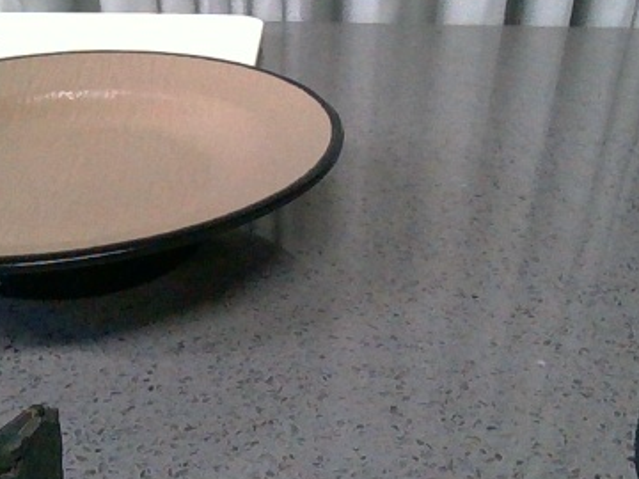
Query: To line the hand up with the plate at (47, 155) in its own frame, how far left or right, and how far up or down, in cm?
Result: Left by 11.6 centimetres, down by 5.0 centimetres
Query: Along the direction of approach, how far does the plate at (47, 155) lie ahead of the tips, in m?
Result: 0.238 metres
